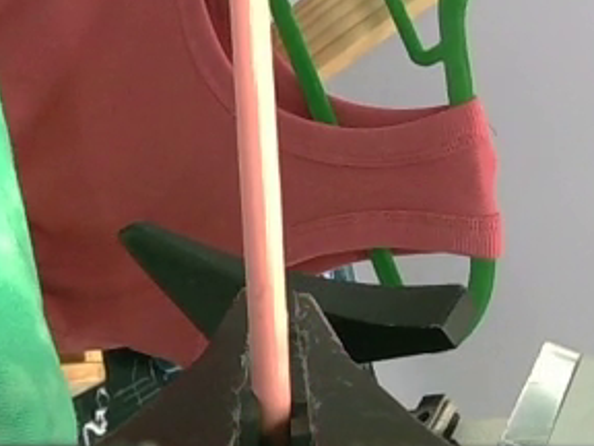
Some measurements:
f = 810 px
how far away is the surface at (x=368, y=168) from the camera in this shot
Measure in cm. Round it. 40 centimetres.
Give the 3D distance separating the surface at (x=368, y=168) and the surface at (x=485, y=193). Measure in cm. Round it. 6 centimetres.
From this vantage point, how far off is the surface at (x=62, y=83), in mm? 528 millimetres.
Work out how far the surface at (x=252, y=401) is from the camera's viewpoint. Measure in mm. 94 millimetres.
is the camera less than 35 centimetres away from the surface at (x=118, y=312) No.
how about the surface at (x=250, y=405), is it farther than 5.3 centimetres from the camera Yes.
